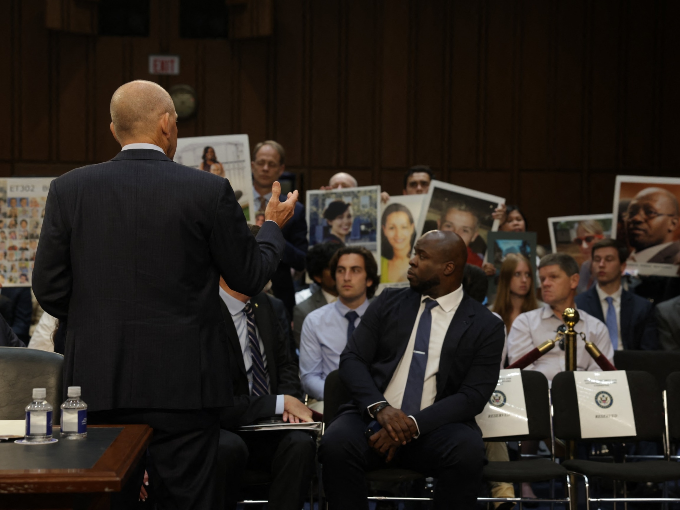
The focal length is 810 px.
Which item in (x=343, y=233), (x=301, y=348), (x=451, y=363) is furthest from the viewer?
(x=343, y=233)

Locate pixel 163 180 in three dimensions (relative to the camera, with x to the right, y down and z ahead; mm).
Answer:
(-514, -218, 2363)

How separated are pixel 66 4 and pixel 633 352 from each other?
6.66m

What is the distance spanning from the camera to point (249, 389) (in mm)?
3732

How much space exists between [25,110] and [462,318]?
658 cm

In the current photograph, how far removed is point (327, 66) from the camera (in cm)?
900

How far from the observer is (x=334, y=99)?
29.6 feet

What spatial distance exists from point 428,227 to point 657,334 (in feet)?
5.48

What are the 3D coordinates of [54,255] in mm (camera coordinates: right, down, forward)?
(-836, 3, 2374)

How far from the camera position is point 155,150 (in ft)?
7.97

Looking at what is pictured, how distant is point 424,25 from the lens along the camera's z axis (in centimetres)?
901

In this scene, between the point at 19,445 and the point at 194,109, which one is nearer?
the point at 19,445

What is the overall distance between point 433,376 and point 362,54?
5.89 metres

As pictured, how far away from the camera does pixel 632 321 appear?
5323mm

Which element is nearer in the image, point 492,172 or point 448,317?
point 448,317

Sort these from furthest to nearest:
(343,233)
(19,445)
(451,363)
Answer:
(343,233), (451,363), (19,445)

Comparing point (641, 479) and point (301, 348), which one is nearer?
point (641, 479)

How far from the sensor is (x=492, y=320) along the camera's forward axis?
3.89 m

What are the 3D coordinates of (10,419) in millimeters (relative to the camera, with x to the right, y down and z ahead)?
(-1132, 565, 2785)

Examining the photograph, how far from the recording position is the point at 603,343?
491cm

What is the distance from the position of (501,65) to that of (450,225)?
4075 millimetres

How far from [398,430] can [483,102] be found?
20.5 feet

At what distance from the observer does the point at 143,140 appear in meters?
2.44
